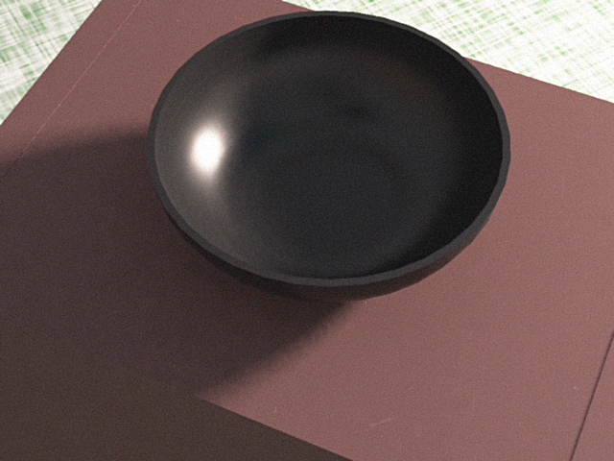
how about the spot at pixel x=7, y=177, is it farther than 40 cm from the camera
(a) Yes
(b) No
(a)
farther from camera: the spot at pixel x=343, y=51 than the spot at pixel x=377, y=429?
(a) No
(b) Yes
(b)
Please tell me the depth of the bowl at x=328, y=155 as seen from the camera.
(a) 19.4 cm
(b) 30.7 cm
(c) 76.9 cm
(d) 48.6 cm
(d)
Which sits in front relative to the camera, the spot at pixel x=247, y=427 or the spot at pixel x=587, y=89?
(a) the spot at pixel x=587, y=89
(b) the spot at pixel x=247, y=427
(b)
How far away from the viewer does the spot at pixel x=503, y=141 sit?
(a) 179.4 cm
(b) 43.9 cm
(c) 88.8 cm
(b)
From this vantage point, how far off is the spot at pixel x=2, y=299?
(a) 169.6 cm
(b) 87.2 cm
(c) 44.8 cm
(c)
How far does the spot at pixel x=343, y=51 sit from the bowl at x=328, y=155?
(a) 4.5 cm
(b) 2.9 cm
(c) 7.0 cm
(a)
